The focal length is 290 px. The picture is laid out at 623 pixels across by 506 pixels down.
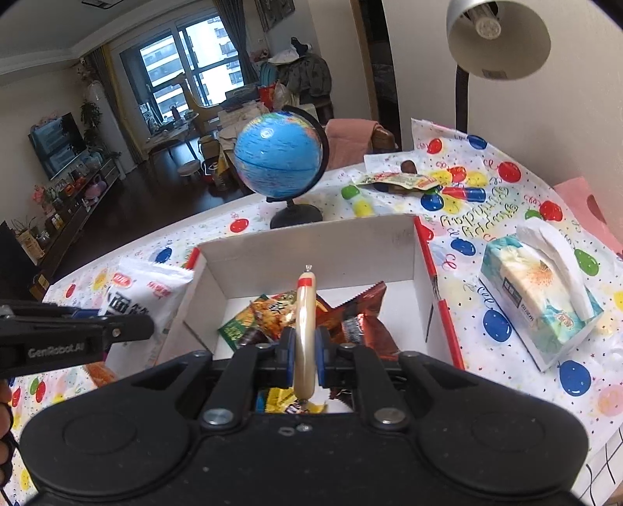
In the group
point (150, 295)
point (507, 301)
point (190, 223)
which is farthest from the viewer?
point (190, 223)

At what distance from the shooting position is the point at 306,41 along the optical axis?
5.798 ft

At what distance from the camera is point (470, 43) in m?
0.235

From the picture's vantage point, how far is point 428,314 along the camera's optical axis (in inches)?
10.98

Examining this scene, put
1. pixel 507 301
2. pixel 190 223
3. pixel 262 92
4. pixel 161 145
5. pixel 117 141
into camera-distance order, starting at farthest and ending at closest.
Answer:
pixel 117 141, pixel 161 145, pixel 262 92, pixel 190 223, pixel 507 301

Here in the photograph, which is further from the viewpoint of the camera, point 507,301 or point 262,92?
point 262,92

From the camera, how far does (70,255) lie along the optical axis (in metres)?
2.380

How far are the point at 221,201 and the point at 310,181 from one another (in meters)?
2.031

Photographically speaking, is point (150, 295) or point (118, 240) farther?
point (118, 240)

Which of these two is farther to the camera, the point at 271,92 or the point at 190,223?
the point at 271,92

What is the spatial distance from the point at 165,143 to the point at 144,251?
311.5 cm

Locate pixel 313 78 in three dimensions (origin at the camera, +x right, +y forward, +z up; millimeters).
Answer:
(54, 1703, 1290)

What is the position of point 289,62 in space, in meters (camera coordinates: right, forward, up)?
(-0.114, 1.705, 1.448)

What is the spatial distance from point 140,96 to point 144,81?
0.268 metres

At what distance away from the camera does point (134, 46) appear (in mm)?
3042

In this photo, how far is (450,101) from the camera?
0.702 meters

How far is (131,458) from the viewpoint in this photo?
0.038 m

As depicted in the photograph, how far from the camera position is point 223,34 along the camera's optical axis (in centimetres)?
336.7

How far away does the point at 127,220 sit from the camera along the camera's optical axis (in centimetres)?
256.4

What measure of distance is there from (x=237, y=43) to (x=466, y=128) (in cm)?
460.3

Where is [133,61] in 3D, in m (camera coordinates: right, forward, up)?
(-2.806, 3.219, 3.329)

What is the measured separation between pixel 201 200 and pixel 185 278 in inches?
96.17

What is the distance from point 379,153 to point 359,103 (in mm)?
1443
